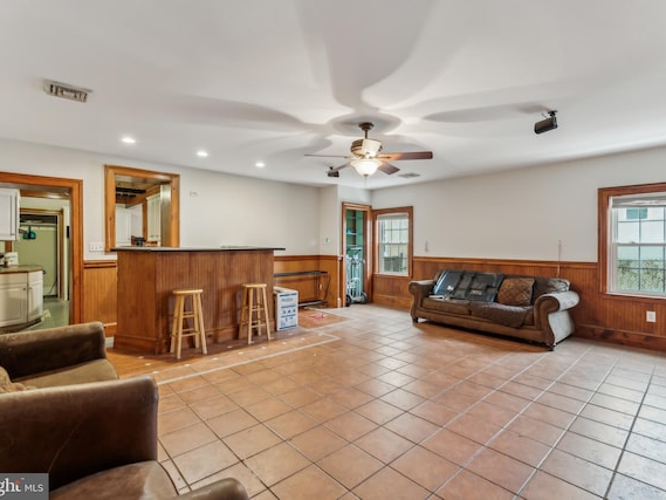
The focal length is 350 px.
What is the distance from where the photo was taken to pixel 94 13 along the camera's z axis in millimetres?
1877

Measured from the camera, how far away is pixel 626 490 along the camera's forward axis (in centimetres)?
178

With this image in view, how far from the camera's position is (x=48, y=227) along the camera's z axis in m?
8.08

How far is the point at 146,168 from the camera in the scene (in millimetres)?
5134

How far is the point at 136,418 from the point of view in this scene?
141cm

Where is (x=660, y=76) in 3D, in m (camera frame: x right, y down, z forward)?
(2.31, -1.22, 2.39)

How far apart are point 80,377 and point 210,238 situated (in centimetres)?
380

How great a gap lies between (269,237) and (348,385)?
13.2ft

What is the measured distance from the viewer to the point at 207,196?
5.72 m

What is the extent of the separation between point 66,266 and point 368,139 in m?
7.88

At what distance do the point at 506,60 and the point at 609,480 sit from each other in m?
2.52

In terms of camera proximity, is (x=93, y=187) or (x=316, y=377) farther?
(x=93, y=187)

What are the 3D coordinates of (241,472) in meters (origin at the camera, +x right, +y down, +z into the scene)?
(-0.51, 1.24, 1.96)

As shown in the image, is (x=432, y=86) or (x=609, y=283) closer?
(x=432, y=86)

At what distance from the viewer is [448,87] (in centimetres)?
257

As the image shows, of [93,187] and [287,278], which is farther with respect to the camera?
[287,278]

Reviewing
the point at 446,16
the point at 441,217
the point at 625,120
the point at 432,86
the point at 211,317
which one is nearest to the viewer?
the point at 446,16

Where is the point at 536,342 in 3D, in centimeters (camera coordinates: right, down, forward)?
(259, 117, 435)

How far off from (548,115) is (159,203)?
6.08 m

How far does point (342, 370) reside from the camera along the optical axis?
3.46 m

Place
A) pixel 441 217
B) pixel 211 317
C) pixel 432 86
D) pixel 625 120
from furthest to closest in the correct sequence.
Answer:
1. pixel 441 217
2. pixel 211 317
3. pixel 625 120
4. pixel 432 86

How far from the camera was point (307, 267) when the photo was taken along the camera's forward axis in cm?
719

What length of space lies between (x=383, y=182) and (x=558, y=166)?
283 centimetres
